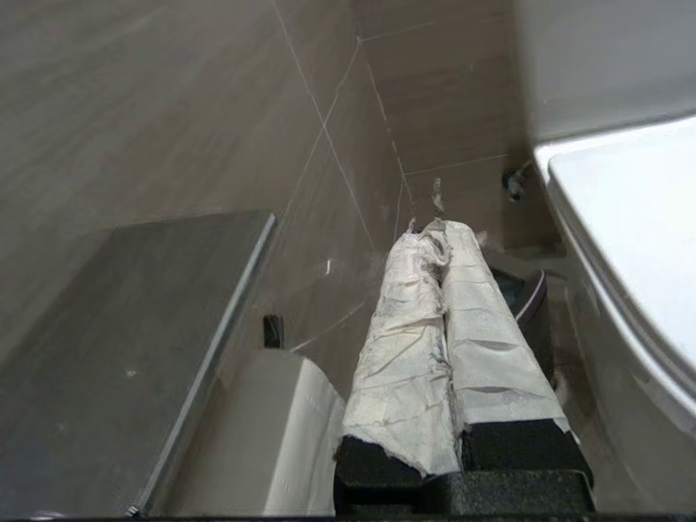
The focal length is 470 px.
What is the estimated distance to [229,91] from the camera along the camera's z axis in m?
0.421

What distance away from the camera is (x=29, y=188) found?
0.238m

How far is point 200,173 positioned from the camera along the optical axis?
36.6 cm

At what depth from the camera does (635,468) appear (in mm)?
644

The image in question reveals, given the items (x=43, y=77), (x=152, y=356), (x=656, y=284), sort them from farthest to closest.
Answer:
1. (x=656, y=284)
2. (x=43, y=77)
3. (x=152, y=356)

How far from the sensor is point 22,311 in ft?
0.745

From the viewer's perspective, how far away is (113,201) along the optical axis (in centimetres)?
28.5

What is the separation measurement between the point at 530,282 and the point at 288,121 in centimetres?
43.1

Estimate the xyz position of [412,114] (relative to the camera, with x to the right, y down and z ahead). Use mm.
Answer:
(144, -320, 1016)

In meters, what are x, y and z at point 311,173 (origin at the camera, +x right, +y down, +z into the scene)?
(-0.043, -0.107, 0.577)

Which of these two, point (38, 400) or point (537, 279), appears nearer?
point (38, 400)

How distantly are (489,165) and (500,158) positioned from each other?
3.2cm

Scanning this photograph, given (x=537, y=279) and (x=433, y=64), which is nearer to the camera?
(x=537, y=279)

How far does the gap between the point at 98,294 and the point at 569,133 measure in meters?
0.682

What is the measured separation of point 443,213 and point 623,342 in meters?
0.758

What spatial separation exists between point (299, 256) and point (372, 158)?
16.18 inches

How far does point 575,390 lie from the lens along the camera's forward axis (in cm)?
85.0

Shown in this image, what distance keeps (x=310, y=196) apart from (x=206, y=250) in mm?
331

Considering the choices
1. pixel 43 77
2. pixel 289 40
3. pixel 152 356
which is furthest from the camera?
pixel 289 40

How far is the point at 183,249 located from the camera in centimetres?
24.8

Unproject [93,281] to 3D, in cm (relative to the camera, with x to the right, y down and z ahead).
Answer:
(-13.0, 1.1, 25.0)

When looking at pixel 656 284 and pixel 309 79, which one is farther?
pixel 309 79

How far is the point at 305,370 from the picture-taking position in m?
0.294
